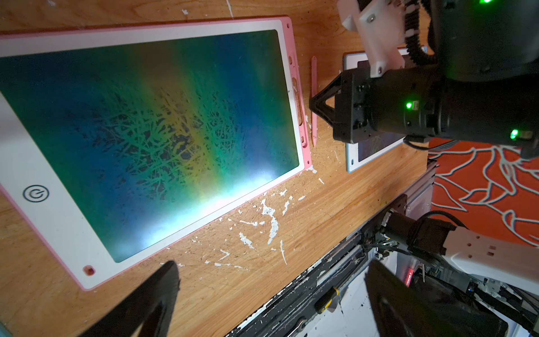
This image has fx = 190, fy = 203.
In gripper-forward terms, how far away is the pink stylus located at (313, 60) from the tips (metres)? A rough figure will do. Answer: about 0.23 m
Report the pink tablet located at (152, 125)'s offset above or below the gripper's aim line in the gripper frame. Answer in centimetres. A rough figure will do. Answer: 4 cm up
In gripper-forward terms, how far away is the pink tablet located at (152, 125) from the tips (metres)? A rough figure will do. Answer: about 0.11 m
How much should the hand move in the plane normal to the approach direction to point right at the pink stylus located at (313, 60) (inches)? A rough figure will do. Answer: 2 in right / 4 in up
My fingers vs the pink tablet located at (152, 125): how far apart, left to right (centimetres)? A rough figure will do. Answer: 11 cm left
